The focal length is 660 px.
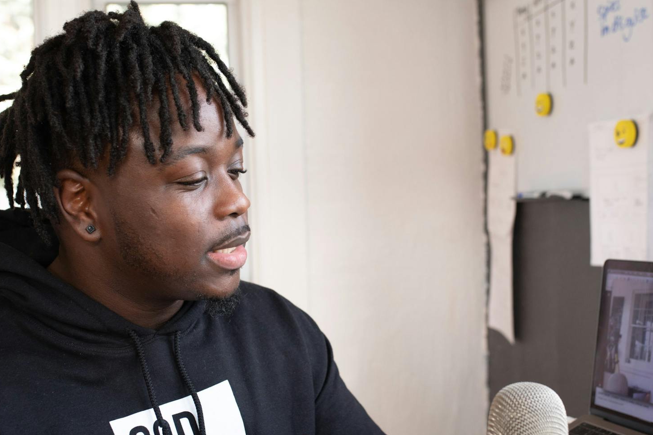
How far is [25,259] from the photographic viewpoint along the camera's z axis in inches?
37.6

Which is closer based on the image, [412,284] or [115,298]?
[115,298]

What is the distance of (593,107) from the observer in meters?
1.67

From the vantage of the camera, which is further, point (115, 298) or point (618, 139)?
point (618, 139)

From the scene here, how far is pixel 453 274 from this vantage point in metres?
2.44

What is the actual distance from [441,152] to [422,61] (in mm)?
336

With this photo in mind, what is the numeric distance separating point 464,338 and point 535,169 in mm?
762

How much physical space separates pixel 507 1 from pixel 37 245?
1694 millimetres

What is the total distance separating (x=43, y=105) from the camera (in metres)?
0.95

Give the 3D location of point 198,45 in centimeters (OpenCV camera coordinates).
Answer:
(-20, -27, 106)

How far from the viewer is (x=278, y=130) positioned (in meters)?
2.31

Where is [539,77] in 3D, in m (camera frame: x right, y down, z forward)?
(0.62, -0.41, 1.95)

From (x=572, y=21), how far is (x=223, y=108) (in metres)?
1.15

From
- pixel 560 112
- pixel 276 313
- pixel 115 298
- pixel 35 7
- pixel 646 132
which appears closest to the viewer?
pixel 115 298

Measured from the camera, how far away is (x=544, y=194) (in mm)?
1873

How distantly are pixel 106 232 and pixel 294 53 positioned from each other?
58.5 inches

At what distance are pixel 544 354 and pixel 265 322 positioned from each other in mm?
1171

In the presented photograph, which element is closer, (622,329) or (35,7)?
(622,329)

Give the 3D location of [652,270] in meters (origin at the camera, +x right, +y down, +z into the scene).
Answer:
(0.51, 0.08, 1.03)

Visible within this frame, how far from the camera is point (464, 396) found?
246 cm

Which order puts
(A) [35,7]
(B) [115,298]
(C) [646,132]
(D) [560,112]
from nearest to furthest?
(B) [115,298] → (C) [646,132] → (D) [560,112] → (A) [35,7]

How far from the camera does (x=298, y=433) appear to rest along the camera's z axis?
3.55 ft

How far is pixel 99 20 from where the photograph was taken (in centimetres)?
102
